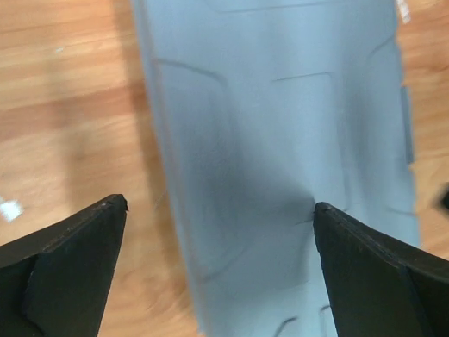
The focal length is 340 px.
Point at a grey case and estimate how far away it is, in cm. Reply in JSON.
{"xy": [280, 104], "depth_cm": 13.9}
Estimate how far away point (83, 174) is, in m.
0.17
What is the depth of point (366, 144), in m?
0.15
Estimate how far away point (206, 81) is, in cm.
13.1
